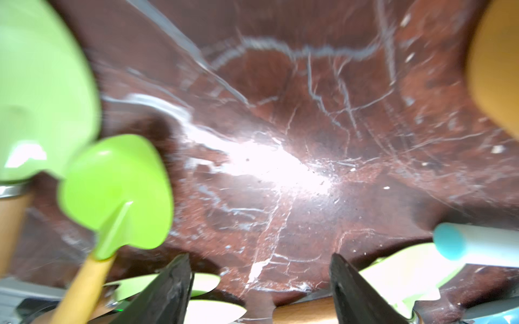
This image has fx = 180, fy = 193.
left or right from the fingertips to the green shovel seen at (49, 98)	left
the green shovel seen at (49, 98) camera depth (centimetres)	9.6
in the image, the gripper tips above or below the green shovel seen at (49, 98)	below
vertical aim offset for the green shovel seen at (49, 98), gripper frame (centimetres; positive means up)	+7.3
